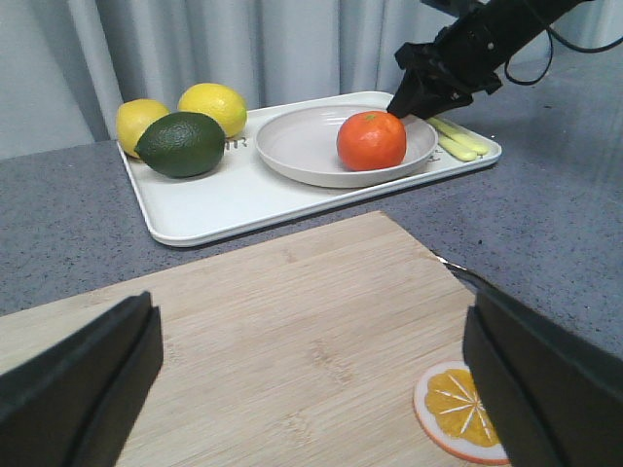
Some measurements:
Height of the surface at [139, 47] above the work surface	10cm.
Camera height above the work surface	23cm.
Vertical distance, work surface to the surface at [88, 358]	17cm.
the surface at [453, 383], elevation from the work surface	2cm.
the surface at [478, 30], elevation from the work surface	13cm.
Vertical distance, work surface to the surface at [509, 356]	16cm.
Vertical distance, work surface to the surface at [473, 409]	2cm.
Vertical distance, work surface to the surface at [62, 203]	0cm.
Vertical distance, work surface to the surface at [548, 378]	16cm.
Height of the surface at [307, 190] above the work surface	0cm.
